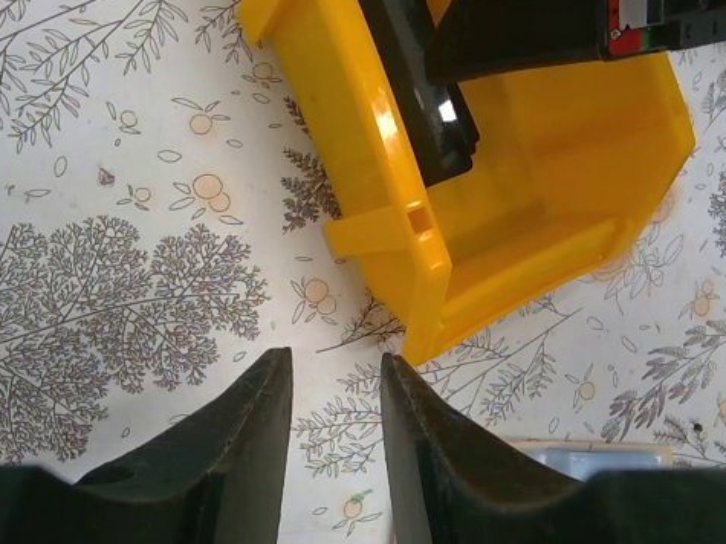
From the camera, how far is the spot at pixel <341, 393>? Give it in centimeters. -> 25.0
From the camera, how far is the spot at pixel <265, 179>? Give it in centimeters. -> 24.0
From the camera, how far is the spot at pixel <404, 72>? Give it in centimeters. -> 23.0
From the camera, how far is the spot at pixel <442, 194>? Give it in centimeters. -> 26.7
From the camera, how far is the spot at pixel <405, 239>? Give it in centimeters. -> 18.1
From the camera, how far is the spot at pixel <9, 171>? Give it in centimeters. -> 20.6
